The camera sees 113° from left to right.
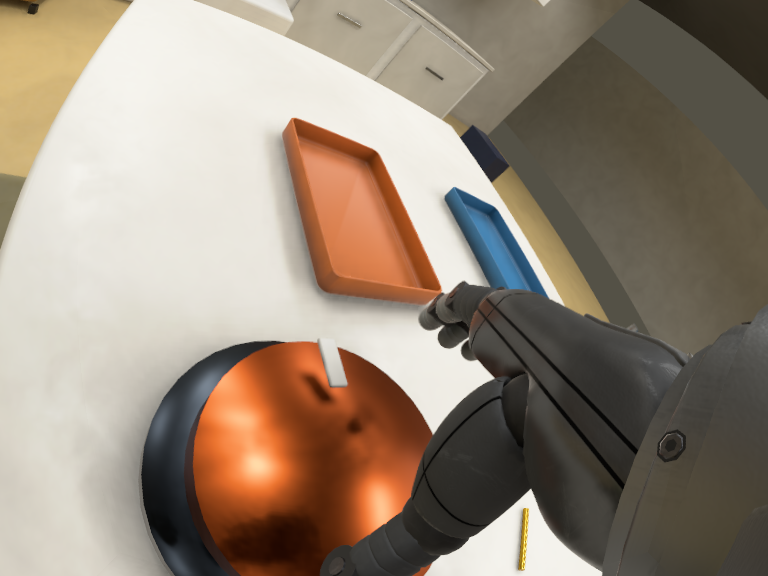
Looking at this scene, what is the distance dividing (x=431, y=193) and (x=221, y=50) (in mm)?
377

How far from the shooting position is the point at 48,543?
0.099 metres

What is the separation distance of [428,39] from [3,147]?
300.0cm

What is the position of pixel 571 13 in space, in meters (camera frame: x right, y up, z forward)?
(2.404, 3.519, 3.736)

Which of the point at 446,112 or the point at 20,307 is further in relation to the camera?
the point at 446,112

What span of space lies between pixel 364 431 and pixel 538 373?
0.122 meters

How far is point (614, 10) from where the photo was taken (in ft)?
12.240

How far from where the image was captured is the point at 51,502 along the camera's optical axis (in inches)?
4.39

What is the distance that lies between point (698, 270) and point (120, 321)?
7.657 metres

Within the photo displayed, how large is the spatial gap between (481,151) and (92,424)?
3.585m

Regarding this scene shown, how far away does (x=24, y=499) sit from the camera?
0.103 meters

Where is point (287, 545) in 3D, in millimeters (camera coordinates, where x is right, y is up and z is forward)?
(-37, -99, 125)

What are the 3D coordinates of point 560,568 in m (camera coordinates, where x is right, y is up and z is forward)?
(0.170, -0.270, 0.281)

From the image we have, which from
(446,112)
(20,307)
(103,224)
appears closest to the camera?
(20,307)

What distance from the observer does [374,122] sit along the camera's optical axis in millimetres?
611

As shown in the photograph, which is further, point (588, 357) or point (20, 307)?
point (20, 307)

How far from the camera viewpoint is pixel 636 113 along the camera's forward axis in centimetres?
627.9

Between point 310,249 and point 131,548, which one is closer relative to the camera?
point 131,548

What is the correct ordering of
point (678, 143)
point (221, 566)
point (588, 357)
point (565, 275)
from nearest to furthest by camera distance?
point (588, 357) → point (221, 566) → point (565, 275) → point (678, 143)

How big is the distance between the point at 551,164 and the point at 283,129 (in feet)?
28.433

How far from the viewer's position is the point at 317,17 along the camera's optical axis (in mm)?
2348

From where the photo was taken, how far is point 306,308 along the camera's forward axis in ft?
0.942

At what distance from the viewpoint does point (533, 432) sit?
0.204 feet
